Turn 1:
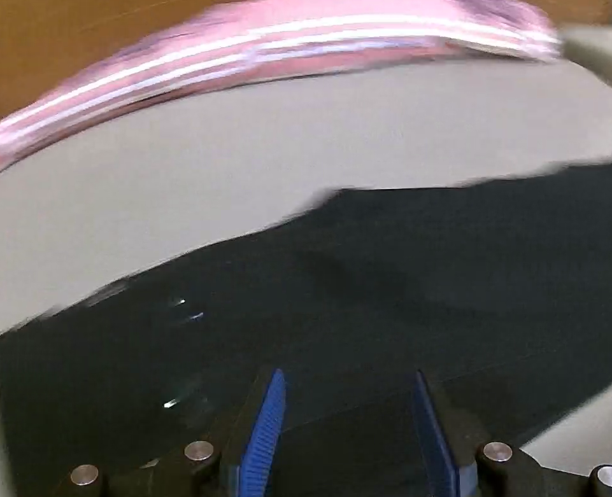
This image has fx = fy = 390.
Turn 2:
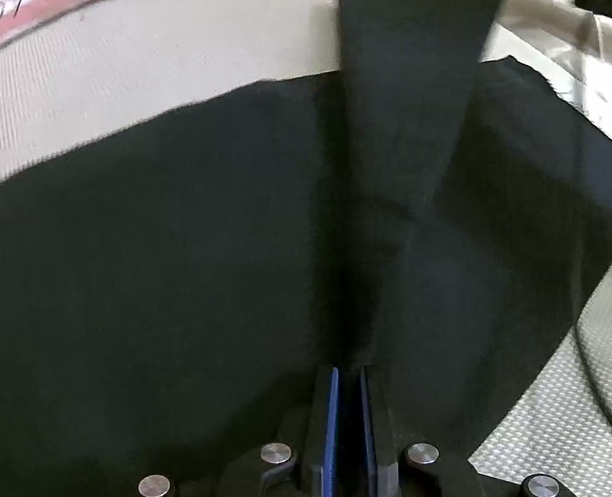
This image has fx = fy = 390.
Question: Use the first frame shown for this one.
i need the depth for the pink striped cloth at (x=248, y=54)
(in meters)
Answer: 0.448 m

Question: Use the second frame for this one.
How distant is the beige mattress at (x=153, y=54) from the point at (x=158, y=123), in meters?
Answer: 0.096 m

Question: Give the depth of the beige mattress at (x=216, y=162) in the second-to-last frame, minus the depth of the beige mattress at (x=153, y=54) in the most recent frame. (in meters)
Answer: 0.117 m

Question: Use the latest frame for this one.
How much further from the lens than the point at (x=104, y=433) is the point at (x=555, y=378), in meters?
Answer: 0.028 m

